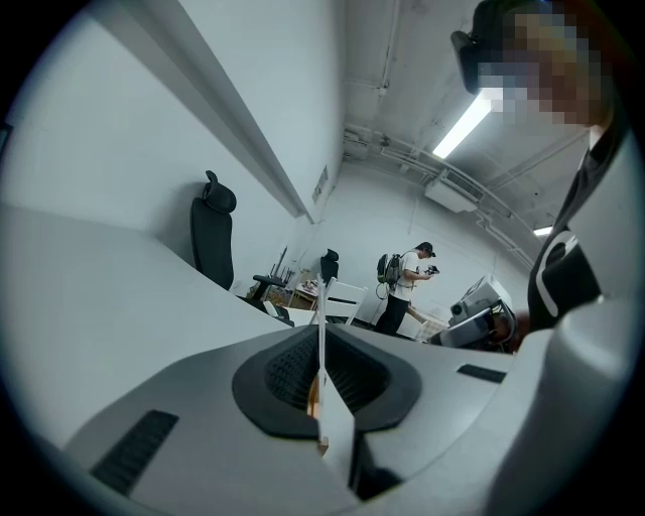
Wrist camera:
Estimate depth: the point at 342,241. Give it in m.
2.70 metres

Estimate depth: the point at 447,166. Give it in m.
1.85 metres

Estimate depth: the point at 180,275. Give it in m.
0.34 metres

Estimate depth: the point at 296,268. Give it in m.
2.70 metres

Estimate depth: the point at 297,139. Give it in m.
1.06 metres

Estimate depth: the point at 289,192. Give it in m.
1.56 metres

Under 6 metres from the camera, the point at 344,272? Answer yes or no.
Yes

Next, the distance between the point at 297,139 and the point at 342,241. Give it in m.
1.87 metres

